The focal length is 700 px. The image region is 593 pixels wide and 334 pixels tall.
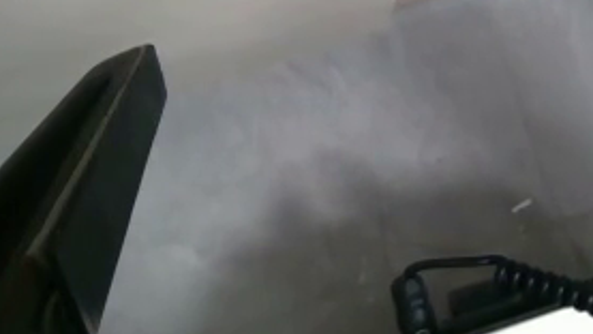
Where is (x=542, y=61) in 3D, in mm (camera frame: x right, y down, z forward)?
(253, -108, 692)

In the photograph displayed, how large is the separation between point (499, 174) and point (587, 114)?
112 millimetres

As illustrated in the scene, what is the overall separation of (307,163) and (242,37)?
0.200 meters

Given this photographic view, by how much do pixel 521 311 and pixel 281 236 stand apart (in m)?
0.289

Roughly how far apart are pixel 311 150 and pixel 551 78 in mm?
256

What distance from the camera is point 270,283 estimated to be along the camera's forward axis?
2.280ft

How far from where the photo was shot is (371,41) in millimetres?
698

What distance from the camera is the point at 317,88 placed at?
69.7 centimetres

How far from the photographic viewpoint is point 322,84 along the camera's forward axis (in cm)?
69.7

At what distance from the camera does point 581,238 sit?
0.689 m

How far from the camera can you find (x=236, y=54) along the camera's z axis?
0.568 m

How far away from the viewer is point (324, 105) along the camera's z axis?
0.696 metres

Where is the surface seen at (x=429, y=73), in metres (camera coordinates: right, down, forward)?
(0.134, -0.094, 0.694)

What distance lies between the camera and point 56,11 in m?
0.383

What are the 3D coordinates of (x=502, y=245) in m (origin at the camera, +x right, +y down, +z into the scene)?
(0.205, 0.078, 0.691)

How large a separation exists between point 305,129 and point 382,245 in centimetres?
13.6

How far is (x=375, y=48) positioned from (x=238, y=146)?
168 mm

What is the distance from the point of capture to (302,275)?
0.694m
